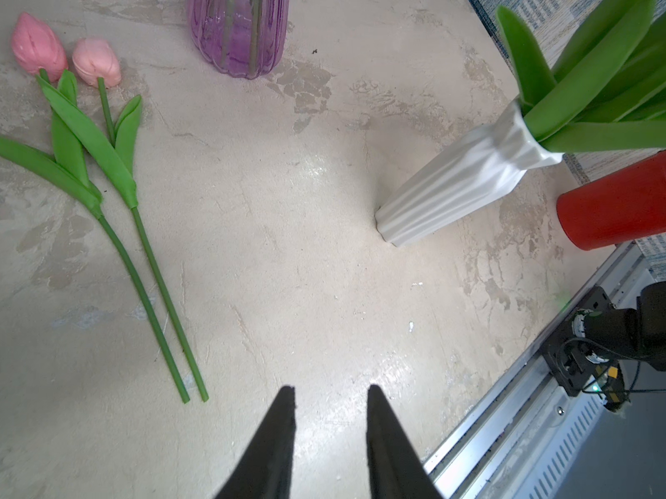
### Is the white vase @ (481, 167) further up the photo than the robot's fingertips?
yes

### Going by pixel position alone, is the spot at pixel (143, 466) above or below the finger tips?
below

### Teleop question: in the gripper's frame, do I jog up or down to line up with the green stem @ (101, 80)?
up

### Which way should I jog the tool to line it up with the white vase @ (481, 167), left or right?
right

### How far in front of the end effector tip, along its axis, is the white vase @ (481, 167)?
approx. 0.154 m

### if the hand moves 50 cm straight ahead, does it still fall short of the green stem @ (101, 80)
no

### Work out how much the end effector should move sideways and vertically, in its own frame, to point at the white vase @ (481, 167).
right by 0.114 m, up by 0.039 m

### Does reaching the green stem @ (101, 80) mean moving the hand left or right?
left

